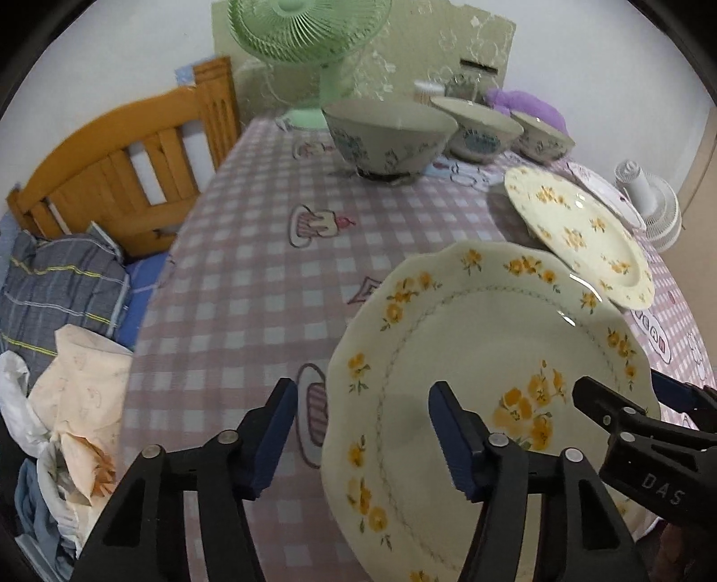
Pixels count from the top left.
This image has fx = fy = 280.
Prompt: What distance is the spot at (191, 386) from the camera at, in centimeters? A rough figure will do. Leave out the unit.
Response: 13

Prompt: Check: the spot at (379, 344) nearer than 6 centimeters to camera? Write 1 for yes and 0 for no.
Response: 0

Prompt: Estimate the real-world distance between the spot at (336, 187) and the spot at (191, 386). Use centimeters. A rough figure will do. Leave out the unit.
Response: 21

